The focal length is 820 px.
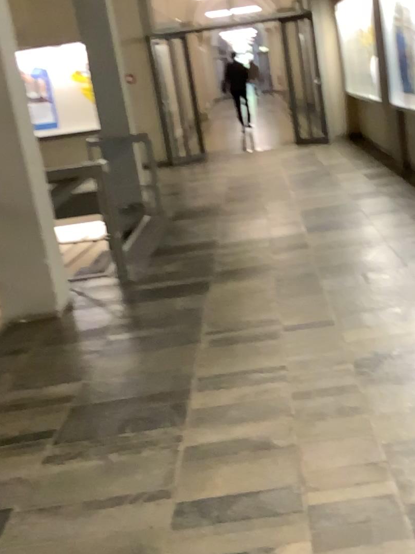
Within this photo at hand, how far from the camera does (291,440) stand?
317 centimetres

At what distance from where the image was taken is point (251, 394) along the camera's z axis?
145 inches

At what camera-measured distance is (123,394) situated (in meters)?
3.95

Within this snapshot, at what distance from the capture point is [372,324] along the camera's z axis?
14.2 feet

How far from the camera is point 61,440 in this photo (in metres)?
3.54

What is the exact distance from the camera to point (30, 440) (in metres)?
3.60

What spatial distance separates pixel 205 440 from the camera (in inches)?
130
